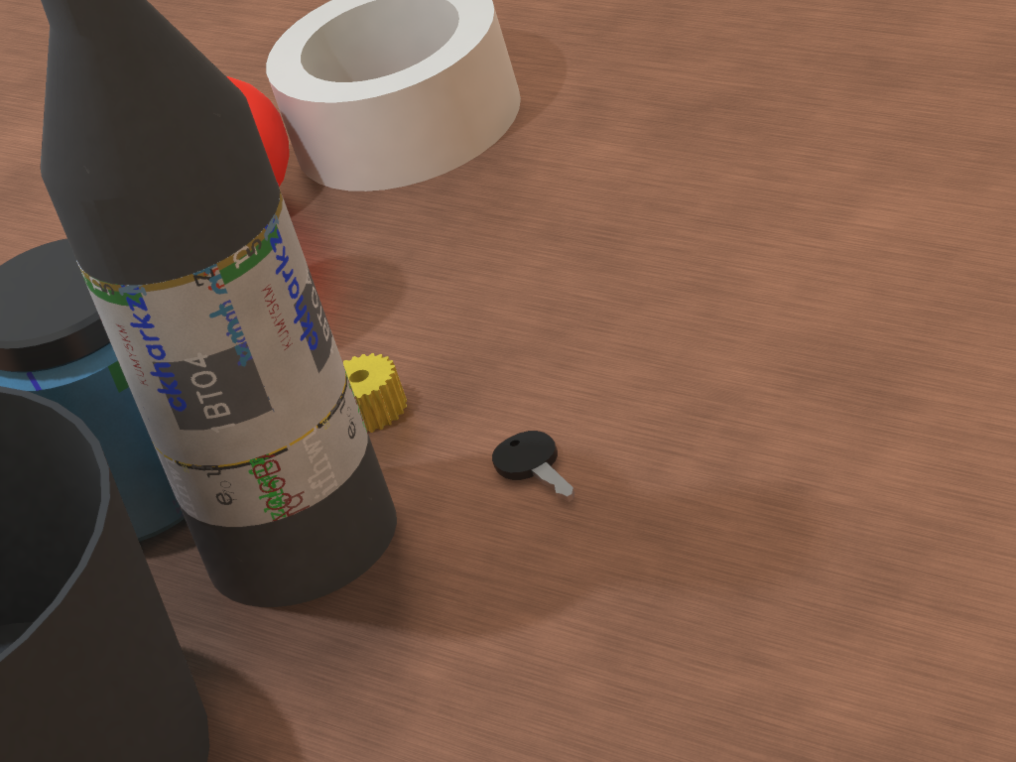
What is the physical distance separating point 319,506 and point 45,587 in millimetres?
116

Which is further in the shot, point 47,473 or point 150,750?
point 47,473

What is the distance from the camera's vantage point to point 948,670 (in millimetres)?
935

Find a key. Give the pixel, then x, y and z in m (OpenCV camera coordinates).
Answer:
(531, 461), at (0.009, 0.031, 1.080)

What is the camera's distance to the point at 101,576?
91.8cm

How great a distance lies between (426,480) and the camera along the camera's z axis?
1094 mm

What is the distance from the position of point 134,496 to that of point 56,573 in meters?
0.050

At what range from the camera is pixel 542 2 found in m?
1.385

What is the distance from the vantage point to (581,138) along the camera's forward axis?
1271 millimetres

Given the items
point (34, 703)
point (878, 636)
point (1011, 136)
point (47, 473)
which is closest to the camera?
point (34, 703)

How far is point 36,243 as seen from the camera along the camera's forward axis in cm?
132.3

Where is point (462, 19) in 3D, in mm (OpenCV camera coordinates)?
(-21, -165, 1288)

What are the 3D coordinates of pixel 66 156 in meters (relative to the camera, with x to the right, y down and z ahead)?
(-0.149, -0.076, 0.954)

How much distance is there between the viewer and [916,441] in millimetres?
1036

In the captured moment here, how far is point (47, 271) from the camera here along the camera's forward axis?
108.9 cm

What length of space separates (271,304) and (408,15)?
0.372 metres

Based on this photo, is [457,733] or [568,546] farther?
[568,546]

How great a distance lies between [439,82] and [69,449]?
32.6cm
